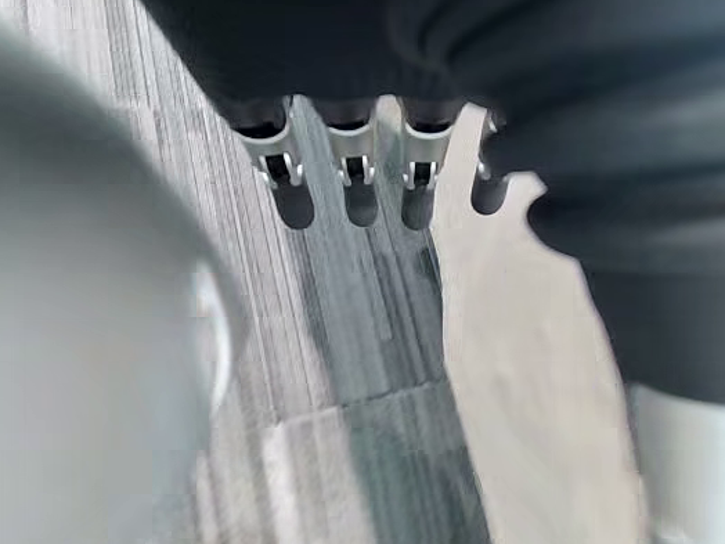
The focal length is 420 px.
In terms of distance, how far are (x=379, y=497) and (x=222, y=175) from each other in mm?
487

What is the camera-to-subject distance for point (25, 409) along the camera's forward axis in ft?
0.550

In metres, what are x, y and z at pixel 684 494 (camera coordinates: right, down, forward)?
(0.065, 0.045, 0.082)

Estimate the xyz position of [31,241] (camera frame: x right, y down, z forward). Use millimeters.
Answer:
(-128, -12, 170)

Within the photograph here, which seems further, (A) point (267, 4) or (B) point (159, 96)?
(B) point (159, 96)

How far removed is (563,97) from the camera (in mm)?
58

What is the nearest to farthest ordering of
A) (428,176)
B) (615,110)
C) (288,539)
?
(615,110) < (428,176) < (288,539)

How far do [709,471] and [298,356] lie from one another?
52.3cm

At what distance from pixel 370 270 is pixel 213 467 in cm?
32.0

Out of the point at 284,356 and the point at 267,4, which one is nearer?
the point at 267,4

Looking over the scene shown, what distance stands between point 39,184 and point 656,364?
22.2 cm

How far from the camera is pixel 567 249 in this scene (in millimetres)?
70

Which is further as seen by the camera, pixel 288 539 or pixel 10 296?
pixel 288 539

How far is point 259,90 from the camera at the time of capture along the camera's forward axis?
94 millimetres

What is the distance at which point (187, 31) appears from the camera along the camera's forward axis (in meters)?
0.080

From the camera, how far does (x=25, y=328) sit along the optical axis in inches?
6.49

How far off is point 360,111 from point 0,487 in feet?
0.639

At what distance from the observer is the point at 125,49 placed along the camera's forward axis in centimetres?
60.4

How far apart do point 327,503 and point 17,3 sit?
30.75 inches

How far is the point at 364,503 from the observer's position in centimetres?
54.7

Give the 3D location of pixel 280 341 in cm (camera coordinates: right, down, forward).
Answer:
(-10.9, 9.2, 56.7)

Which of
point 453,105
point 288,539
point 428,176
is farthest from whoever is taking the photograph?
point 288,539

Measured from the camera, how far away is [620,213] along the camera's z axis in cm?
6.1
